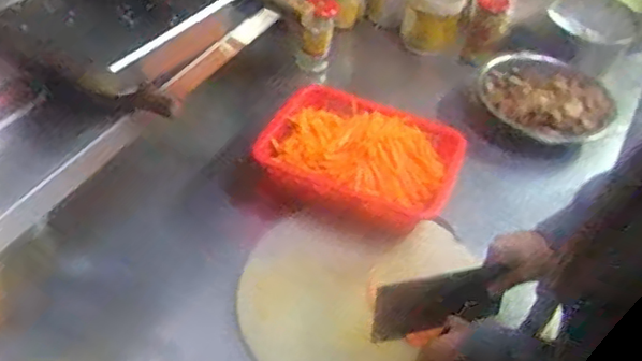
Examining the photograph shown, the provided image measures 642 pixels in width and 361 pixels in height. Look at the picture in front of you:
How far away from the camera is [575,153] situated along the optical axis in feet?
3.998

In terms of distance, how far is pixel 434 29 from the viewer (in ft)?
4.810

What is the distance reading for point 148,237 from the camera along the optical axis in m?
1.004

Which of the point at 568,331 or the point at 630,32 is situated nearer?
the point at 568,331

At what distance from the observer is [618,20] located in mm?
1453

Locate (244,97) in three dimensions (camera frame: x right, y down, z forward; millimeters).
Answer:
(-143, -155, 1258)

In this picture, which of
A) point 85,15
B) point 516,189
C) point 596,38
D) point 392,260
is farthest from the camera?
point 596,38

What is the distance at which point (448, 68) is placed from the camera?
153.6 centimetres

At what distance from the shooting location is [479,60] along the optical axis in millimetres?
1500

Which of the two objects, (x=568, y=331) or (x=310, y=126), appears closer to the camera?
(x=568, y=331)

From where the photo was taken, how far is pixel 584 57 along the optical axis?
55.96 inches

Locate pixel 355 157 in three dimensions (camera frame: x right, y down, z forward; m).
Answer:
(0.053, -0.035, 1.030)

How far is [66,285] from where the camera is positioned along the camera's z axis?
937mm

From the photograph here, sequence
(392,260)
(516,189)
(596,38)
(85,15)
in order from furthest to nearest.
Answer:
(596,38) → (516,189) → (392,260) → (85,15)

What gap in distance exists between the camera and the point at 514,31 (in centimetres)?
142.0

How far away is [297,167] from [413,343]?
31.2 cm

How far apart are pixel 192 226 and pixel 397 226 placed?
31.2 cm

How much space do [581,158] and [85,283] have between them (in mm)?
861

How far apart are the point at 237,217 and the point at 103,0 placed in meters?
0.369

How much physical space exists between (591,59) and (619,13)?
0.133 m

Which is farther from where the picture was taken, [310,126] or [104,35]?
[310,126]

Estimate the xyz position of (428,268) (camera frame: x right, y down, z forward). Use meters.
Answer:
(0.163, 0.132, 1.019)

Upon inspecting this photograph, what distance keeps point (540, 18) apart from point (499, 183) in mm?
427
